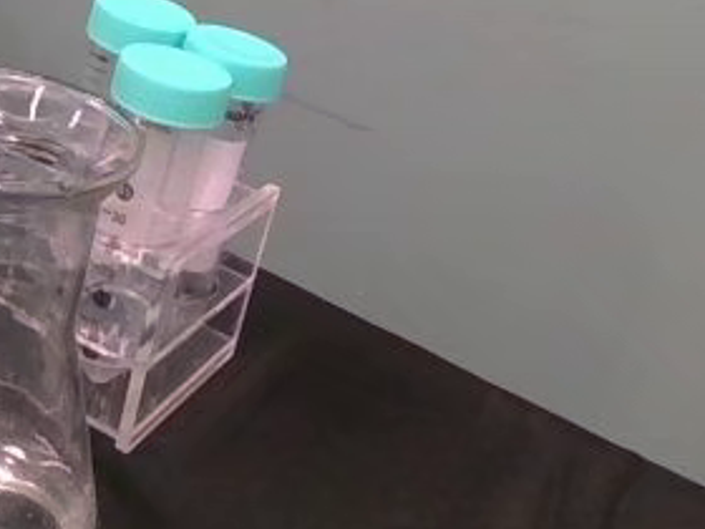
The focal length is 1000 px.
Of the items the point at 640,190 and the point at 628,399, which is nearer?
the point at 640,190

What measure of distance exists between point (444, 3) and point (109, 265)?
1.341 feet

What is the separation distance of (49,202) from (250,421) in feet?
0.655

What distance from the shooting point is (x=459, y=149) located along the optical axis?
0.685 meters

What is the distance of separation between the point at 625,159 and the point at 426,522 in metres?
0.371

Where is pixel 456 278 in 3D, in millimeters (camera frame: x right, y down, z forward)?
(76, 10, 724)

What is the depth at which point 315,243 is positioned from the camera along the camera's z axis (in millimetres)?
757

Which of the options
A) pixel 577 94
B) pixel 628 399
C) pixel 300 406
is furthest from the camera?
pixel 628 399

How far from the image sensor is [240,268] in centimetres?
36.1

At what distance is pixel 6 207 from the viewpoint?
0.168 m

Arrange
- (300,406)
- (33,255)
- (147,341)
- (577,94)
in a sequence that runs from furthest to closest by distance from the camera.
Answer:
(577,94)
(300,406)
(147,341)
(33,255)

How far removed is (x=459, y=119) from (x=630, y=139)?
116 millimetres

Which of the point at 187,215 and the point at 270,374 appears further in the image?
the point at 270,374

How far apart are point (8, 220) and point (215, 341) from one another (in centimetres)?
21.0

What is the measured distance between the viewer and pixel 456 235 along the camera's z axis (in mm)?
711

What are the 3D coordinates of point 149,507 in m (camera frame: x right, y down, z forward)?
(-0.063, 0.076, 0.316)

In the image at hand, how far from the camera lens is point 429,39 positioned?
664 millimetres

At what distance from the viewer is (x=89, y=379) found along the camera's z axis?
0.336m

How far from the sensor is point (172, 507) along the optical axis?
0.319m

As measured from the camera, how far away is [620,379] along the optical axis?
706 millimetres

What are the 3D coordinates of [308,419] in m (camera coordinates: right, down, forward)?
(-0.016, 0.057, 0.369)

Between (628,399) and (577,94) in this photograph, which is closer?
(577,94)

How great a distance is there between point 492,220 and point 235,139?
15.75 inches
